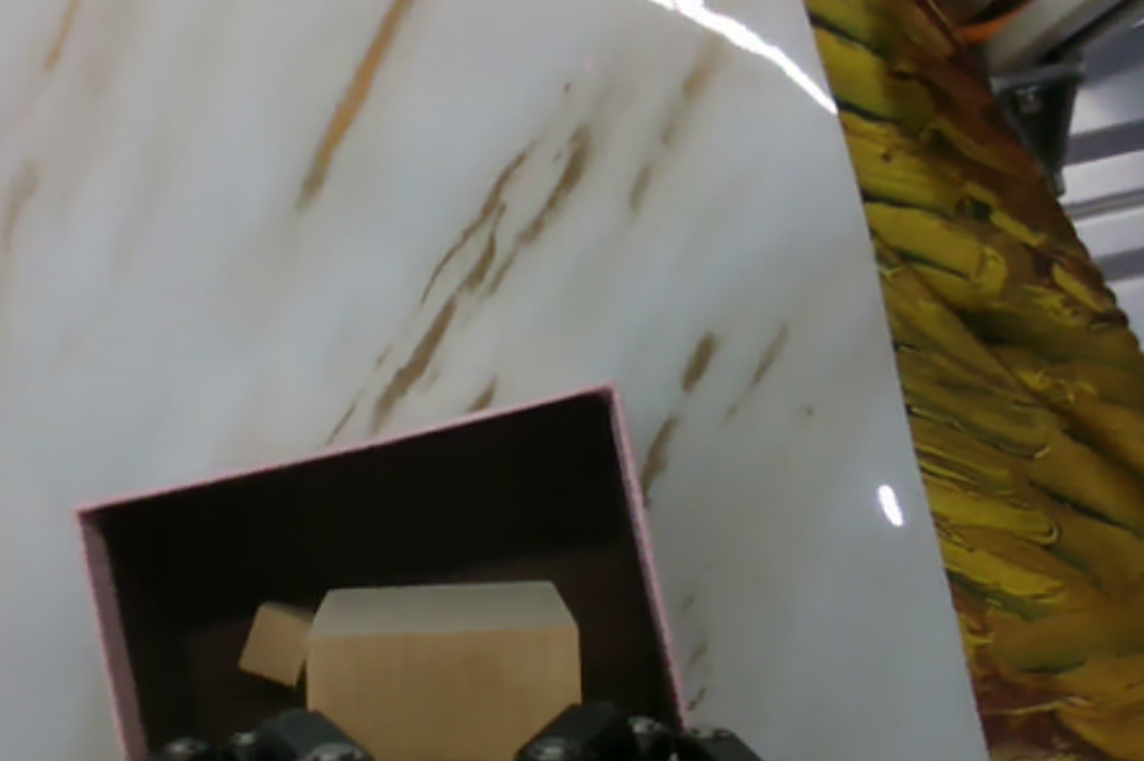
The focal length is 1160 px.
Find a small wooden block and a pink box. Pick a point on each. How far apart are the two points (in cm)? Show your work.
Small wooden block: at (271, 656), depth ≈ 34.4 cm
Pink box: at (489, 500), depth ≈ 36.5 cm
Gap in the image plane ≈ 7.9 cm
Depth gap = 36.5 - 34.4 = 2.1 cm
Straight-line distance = √(gap in the image plane² + depth gap²) = √(7.9² + 2.1²) = 8.2 cm
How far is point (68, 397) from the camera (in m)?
0.372
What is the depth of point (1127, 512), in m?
0.357
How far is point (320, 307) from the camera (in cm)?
37.2
